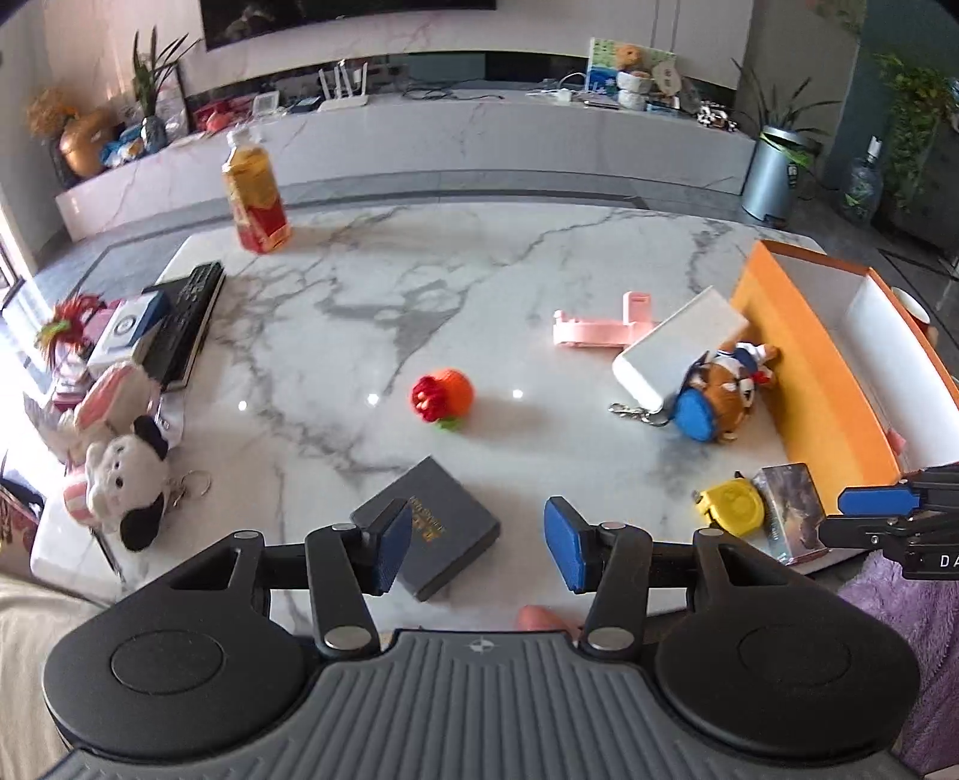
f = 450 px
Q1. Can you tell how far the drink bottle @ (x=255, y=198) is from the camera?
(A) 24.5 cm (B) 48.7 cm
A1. (B)

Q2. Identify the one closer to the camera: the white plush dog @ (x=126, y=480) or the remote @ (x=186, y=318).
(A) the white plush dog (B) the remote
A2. (A)

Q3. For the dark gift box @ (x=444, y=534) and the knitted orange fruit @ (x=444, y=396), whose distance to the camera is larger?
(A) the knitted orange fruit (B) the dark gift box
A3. (A)

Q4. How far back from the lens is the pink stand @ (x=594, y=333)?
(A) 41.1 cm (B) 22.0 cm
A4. (A)

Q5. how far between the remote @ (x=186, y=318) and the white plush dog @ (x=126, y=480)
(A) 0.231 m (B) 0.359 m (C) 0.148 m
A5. (A)

